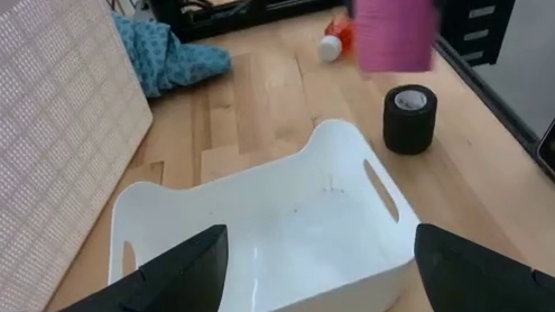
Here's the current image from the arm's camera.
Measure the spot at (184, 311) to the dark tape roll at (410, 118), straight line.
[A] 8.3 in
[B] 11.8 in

[B]

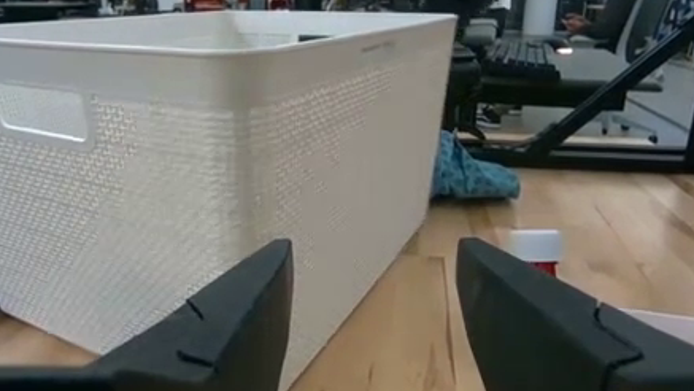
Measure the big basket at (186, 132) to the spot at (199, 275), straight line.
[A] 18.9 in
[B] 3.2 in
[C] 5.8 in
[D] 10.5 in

[B]

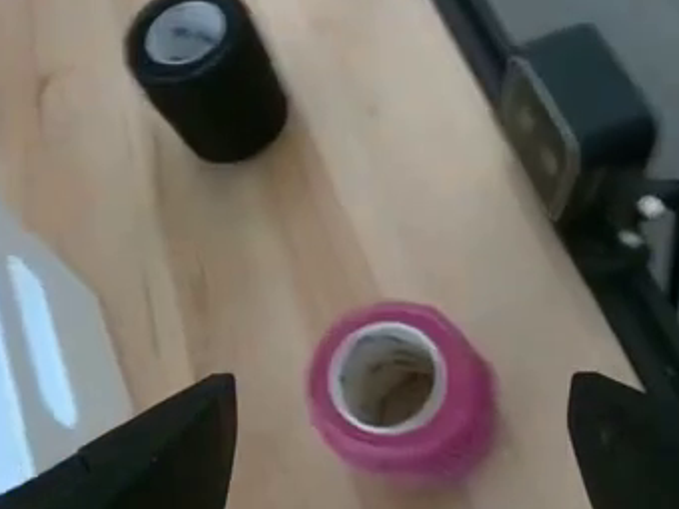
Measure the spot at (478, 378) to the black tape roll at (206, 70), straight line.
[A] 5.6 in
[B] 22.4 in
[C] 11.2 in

[A]

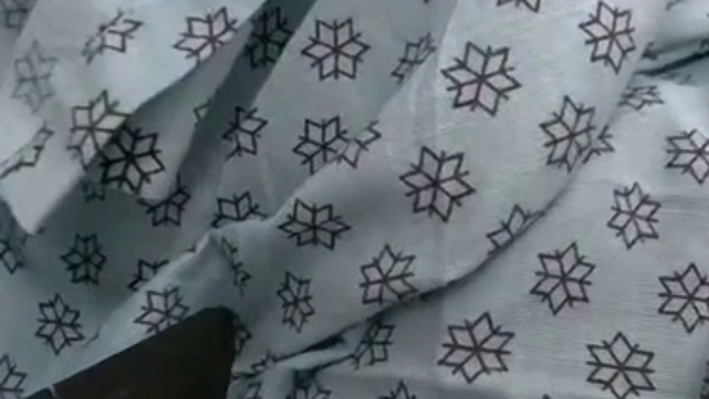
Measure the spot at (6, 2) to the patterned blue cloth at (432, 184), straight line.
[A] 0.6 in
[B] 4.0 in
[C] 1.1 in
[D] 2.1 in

[B]

